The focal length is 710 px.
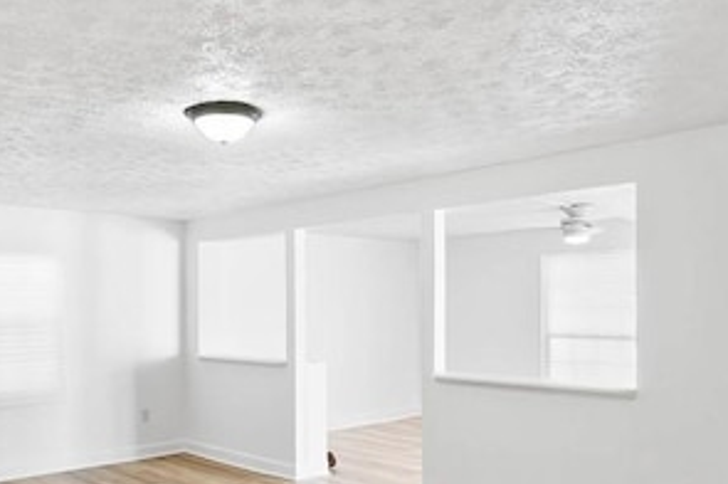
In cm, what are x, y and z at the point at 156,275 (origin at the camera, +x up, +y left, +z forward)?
(-35, 214, 702)

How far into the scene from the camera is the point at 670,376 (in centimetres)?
405

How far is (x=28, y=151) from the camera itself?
13.1ft

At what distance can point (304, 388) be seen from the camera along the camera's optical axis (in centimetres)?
620

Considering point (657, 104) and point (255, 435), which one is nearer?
point (657, 104)

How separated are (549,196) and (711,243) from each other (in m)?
0.96

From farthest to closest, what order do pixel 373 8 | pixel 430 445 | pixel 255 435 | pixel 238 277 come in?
1. pixel 238 277
2. pixel 255 435
3. pixel 430 445
4. pixel 373 8

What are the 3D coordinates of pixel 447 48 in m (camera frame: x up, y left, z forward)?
(0.69, -0.28, 2.76)

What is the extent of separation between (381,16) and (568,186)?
93.3 inches

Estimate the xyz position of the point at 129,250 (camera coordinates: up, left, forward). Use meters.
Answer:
(-0.10, 2.35, 6.80)

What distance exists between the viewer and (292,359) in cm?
613

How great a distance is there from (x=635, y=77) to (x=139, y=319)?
203 inches

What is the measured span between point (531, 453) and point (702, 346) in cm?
118

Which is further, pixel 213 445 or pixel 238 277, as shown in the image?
pixel 238 277

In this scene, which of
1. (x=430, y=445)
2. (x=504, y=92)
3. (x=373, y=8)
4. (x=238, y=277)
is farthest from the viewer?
(x=238, y=277)

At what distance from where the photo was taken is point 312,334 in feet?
28.7

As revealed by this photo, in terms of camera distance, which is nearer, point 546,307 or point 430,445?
point 430,445

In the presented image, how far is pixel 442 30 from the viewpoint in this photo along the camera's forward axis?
8.52ft

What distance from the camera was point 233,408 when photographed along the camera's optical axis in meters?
6.62

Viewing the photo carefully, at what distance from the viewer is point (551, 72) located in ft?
10.1

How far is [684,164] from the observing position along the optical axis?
410 cm

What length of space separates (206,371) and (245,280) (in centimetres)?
182

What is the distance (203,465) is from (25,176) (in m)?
3.25
